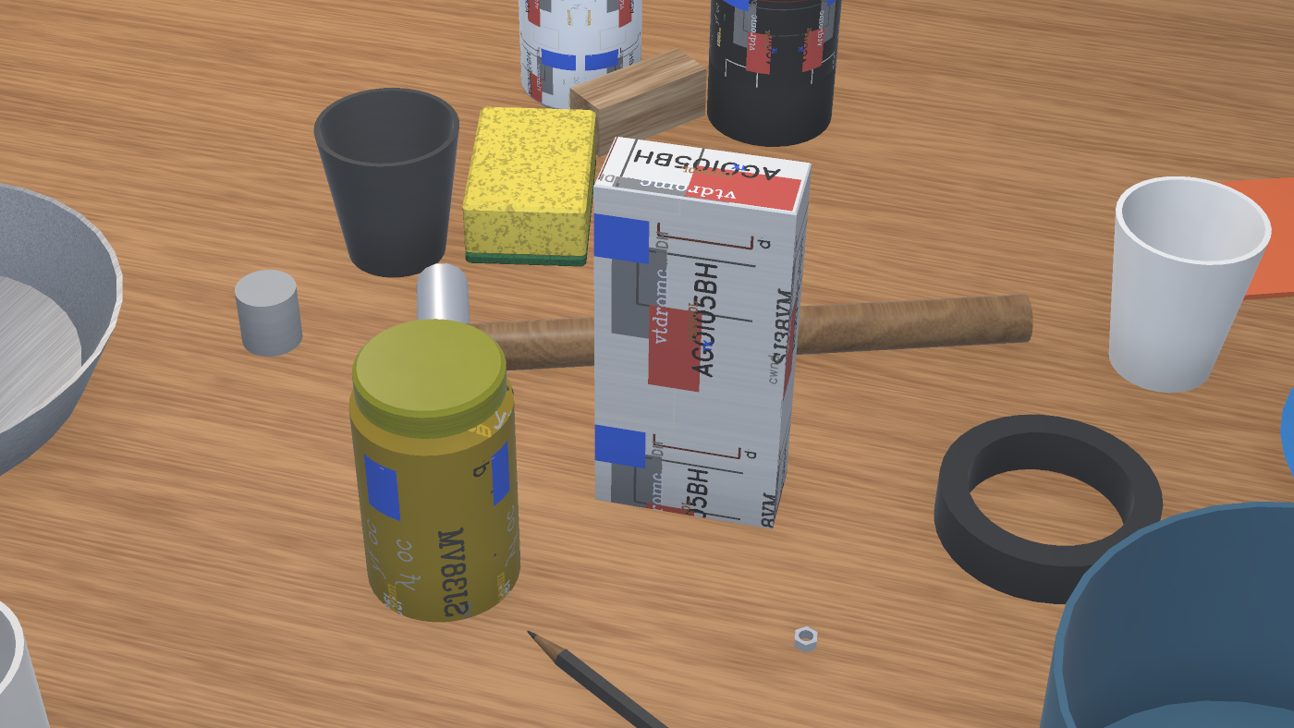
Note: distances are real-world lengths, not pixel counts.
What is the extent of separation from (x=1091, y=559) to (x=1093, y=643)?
102 millimetres

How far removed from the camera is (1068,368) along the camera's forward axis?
99.7 centimetres

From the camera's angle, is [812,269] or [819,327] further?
[812,269]

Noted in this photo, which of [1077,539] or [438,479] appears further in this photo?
[1077,539]

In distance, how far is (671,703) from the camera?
82.2 centimetres

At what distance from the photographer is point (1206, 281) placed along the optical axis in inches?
36.43

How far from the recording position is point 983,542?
0.865 m

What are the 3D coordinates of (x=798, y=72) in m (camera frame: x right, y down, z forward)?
(0.087, -0.169, 1.122)

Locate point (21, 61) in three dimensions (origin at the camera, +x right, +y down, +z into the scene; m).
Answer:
(-0.392, -0.190, 1.216)

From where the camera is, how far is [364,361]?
2.621 ft

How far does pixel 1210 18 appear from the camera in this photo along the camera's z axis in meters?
1.278

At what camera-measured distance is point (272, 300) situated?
0.979 meters

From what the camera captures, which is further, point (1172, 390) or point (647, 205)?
point (1172, 390)

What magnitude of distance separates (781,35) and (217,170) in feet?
1.099

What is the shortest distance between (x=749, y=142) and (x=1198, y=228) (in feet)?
0.932

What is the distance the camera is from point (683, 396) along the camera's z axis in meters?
0.863

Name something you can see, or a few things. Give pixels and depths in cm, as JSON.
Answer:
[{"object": "block", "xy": [643, 98], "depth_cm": 113.8}, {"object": "cup", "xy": [393, 196], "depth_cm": 100.5}]

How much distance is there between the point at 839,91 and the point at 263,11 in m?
0.381
